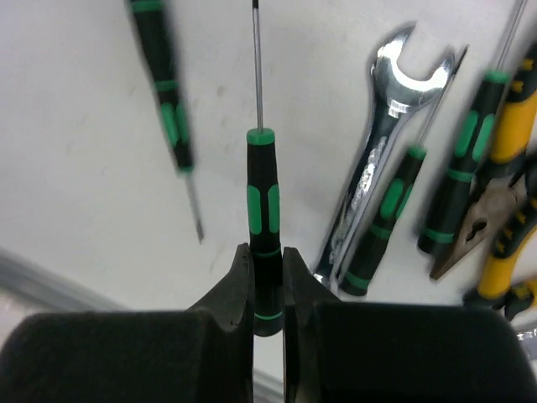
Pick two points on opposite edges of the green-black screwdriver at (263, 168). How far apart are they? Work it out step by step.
Physical size ~ 1.1 cm
Edges: (247, 169), (276, 168)
Size in pixels = sqrt((276 - 247)**2 + (169 - 168)**2) = 29 px
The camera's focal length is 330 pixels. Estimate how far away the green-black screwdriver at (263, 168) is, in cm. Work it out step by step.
Depth = focal length * physical size / size in pixels = 330 * 1.1 / 29 = 12.5 cm
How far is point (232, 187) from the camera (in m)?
0.197
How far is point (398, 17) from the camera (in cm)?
14.9
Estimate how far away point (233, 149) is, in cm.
18.7
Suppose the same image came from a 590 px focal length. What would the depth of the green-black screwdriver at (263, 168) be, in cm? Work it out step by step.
Depth = focal length * physical size / size in pixels = 590 * 1.1 / 29 = 22.4 cm
